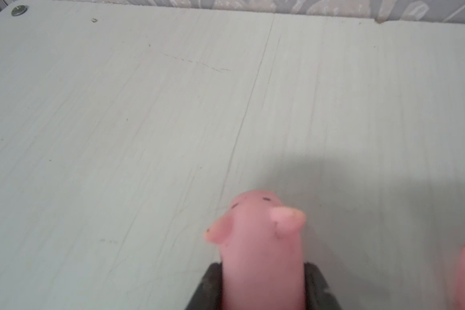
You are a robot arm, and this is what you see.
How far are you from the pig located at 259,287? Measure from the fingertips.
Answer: Approximately 1.9 cm
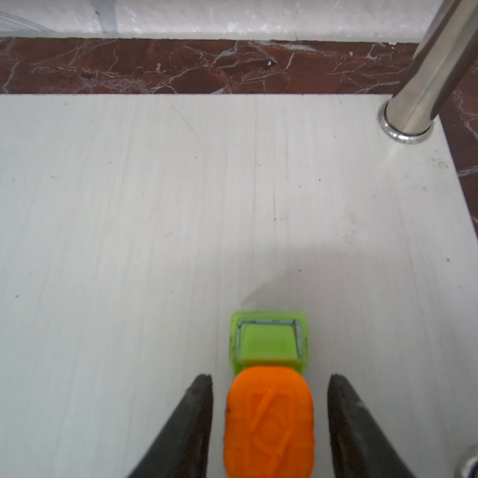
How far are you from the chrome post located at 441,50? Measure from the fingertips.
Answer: Approximately 14.3 cm
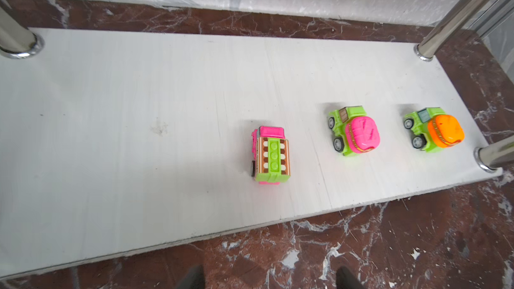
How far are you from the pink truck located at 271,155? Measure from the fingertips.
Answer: Approximately 8.3 cm
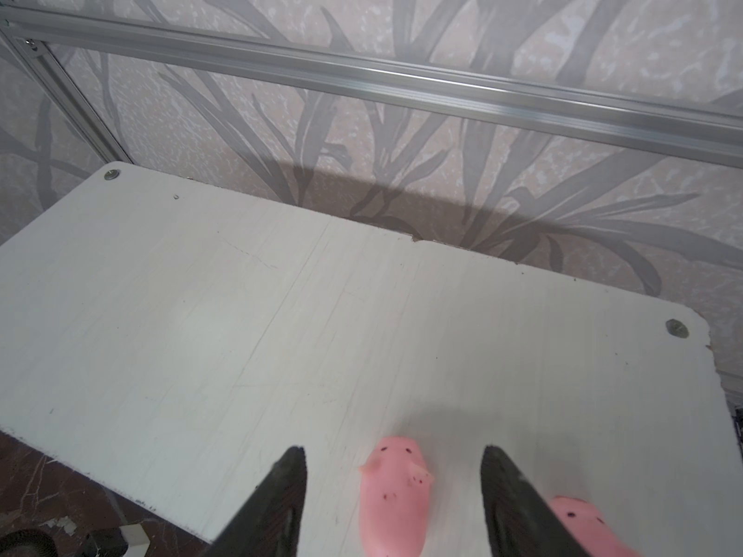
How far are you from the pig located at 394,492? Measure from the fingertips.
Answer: Approximately 5.0 cm
